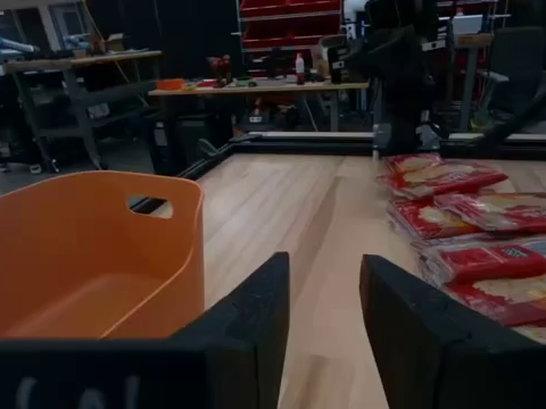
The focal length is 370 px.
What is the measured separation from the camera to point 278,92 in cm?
307.0

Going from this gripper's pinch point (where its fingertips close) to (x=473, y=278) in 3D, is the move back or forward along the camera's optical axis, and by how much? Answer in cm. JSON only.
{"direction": "forward", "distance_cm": 21.4}

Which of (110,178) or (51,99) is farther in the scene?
(51,99)

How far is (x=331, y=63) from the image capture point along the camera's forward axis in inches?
22.43

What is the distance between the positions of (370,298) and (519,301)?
277mm

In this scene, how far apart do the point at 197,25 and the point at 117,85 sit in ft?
3.367

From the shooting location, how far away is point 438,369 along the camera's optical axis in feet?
0.194

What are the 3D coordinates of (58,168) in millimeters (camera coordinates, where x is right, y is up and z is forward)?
(-2038, 341, 3630)

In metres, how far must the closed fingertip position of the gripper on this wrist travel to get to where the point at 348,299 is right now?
0.262

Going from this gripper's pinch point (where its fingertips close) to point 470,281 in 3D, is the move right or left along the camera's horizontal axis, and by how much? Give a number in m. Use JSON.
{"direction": "right", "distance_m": 0.163}

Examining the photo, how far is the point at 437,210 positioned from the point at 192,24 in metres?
3.965

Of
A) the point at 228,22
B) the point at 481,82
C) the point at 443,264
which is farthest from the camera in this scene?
the point at 228,22

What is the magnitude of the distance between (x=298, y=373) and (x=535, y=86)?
12.264ft

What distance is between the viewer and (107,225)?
1.317 ft

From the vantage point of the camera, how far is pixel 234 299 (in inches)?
2.94

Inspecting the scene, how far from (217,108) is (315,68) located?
942 mm

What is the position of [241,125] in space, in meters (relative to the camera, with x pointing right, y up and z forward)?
(-0.273, 0.703, 3.310)

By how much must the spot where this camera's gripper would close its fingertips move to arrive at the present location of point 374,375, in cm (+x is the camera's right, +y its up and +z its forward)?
(6.1, -11.2, 16.9)

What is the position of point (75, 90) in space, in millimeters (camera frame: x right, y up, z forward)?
(-1771, 1030, 3424)

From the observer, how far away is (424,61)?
1.615ft

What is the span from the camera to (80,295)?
1.275ft

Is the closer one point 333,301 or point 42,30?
point 333,301

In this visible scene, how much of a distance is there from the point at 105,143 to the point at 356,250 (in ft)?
13.957

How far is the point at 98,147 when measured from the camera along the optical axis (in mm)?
4016

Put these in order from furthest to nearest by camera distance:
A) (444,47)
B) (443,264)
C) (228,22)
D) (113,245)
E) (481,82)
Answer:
(228,22) > (481,82) > (444,47) > (113,245) > (443,264)

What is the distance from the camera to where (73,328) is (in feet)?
1.132

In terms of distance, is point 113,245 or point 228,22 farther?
point 228,22
